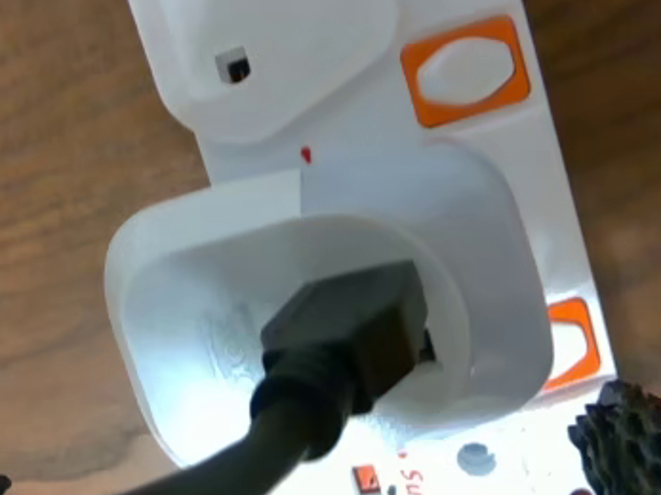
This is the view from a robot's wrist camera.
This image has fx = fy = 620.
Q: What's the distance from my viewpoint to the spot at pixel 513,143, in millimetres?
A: The camera is 117 mm from the spot at pixel 513,143.
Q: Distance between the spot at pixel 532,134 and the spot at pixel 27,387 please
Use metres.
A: About 0.15 m apart.
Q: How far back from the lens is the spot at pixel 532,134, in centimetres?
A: About 12 cm from the camera.
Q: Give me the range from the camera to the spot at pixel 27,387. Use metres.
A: That's 0.17 m.
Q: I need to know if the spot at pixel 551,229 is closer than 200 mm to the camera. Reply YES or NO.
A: YES.
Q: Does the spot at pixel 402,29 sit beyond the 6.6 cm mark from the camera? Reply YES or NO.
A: YES.
